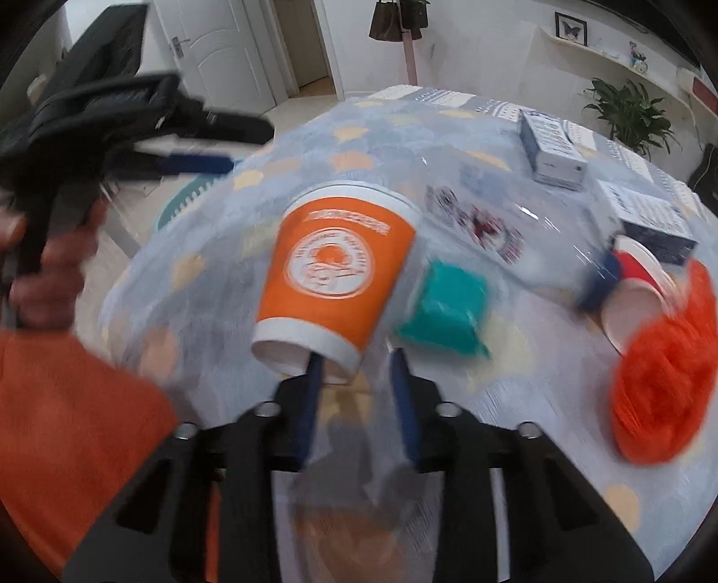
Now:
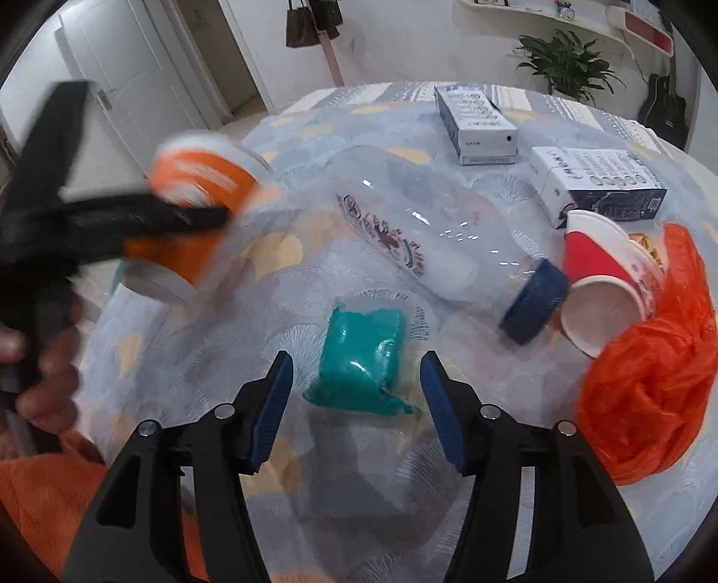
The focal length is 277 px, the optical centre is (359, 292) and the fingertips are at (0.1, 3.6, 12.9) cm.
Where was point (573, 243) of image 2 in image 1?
[619, 259]
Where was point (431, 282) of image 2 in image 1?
[518, 264]
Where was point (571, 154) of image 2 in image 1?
[626, 193]
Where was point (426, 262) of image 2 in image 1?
[523, 248]
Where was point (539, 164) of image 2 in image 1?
[600, 194]
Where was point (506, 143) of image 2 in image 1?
[576, 172]
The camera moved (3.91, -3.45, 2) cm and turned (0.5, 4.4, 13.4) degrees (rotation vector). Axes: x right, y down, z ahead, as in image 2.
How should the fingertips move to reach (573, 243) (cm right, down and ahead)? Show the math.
Match in image 1: (619, 259)
Lens distortion: too large to triangulate
Depth by eye ≈ 11.5 cm
Right of the camera ≈ 11.6 cm
Down from the camera ≈ -2.7 cm
Offset = (right, down, depth) - fingertips = (11.6, -2.7, 11.5) - (0.1, 3.6, 12.9) = (11.5, -6.3, -1.4) cm
If I closed now, would that point be between the fingertips? no
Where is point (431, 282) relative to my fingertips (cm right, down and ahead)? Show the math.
Match in image 1: (518, 264)
Lens distortion: too large to triangulate
Depth by eye ≈ 14.0 cm
Right of the camera = (x - centre x) · depth / focal length = (431 - 359) · 14.0 / 277 = 3.6 cm
Down from the camera = (y - centre y) · depth / focal length = (282 - 292) · 14.0 / 277 = -0.5 cm
Offset = (right, down, depth) - fingertips = (3.6, -0.5, 14.0) - (0.1, 3.6, 12.9) = (3.5, -4.1, 1.1) cm
If I closed now, would that point be between the fingertips? no
